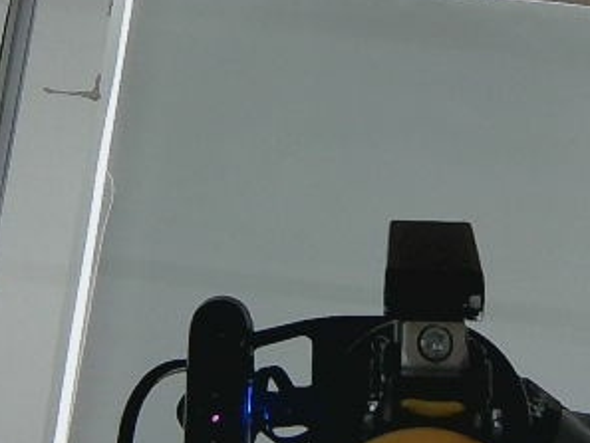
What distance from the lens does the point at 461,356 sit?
0.31m

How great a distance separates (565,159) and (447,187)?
1.082 feet

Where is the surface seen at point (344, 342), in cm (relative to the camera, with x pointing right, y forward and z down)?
(1.8, 34.3, 4.4)

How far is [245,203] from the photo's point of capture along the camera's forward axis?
2.53 metres

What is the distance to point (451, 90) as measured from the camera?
8.154 feet

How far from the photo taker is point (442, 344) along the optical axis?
314 millimetres

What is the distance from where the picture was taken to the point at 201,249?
2536mm

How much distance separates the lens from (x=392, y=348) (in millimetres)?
325

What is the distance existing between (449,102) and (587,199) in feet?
1.50

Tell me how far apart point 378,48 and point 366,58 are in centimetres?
4.3

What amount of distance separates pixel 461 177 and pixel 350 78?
16.07 inches

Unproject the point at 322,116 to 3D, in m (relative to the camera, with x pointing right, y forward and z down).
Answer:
(0.075, 2.514, -0.287)

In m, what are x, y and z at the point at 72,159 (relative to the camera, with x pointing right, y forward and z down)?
(-0.597, 2.585, -0.170)

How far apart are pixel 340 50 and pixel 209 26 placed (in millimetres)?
367

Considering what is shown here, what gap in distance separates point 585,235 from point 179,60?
3.947ft

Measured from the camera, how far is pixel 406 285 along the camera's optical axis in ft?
1.06

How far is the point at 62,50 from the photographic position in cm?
258.4

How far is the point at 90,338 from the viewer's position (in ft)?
8.39
